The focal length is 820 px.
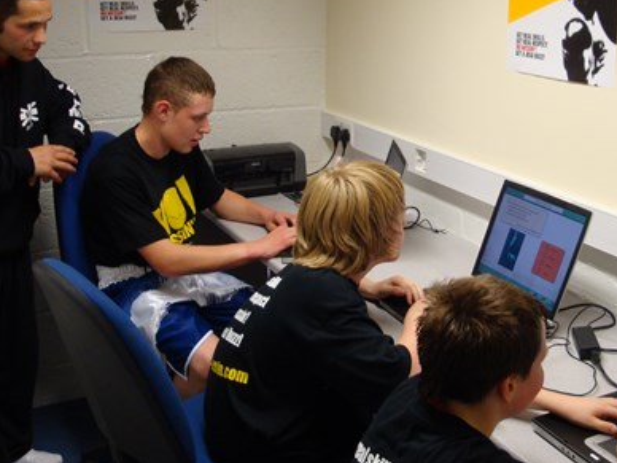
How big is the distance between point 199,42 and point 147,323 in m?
1.21

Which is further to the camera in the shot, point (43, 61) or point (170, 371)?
point (43, 61)

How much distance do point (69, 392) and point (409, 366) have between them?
1897 mm

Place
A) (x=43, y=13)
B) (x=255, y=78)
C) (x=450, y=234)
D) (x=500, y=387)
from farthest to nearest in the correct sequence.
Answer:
1. (x=255, y=78)
2. (x=450, y=234)
3. (x=43, y=13)
4. (x=500, y=387)

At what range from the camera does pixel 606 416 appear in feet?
4.86

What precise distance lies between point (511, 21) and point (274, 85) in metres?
1.17

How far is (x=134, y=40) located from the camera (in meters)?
2.91

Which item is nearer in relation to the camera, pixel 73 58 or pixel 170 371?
pixel 170 371

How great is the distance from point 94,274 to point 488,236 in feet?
3.64

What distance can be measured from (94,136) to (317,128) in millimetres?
1094

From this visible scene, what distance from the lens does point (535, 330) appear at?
1215mm

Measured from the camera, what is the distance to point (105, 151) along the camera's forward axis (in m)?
2.32

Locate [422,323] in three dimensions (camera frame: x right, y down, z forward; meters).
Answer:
(0.18, 0.14, 1.26)

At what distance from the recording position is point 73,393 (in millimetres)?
3128

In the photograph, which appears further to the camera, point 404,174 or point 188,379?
point 404,174

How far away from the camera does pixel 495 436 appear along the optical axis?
4.94 ft

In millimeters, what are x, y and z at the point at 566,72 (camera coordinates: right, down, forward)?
(682, -420, 2105)

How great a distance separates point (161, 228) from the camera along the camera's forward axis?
230cm

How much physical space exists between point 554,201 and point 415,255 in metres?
0.58

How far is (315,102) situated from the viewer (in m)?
3.30

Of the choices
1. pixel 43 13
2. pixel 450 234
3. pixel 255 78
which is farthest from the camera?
pixel 255 78

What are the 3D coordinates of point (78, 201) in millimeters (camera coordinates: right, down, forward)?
(-638, -85, 2347)

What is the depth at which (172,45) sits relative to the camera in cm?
298
